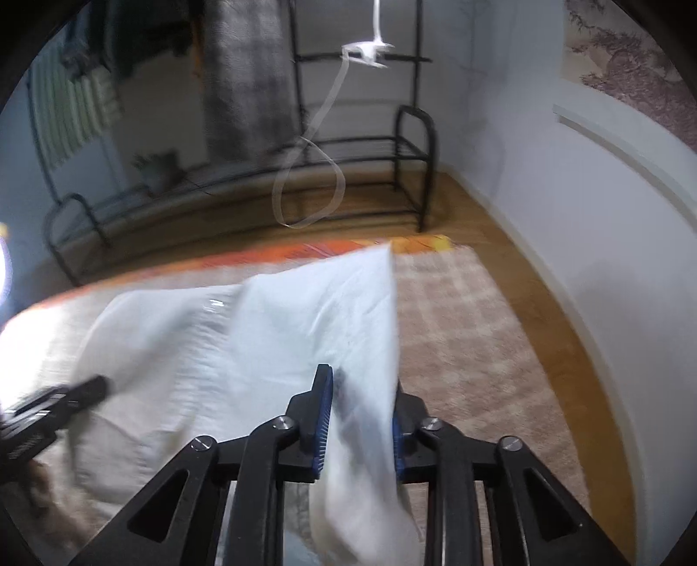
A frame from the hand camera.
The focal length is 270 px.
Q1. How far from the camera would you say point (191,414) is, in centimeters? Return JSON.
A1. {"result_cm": 14.5}

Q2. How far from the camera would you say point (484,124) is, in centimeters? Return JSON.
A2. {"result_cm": 82.8}

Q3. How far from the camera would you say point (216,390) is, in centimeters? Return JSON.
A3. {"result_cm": 15.6}

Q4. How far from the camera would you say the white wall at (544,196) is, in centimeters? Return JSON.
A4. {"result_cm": 63.6}

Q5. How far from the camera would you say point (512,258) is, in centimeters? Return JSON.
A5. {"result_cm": 77.3}

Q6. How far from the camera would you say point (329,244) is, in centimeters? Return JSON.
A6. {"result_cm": 32.7}

